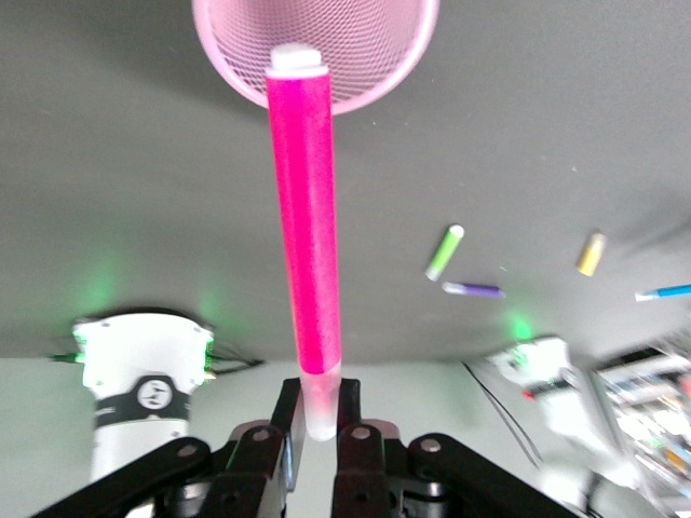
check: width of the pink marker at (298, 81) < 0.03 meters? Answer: Yes.
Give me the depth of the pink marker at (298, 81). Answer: 0.088 meters.
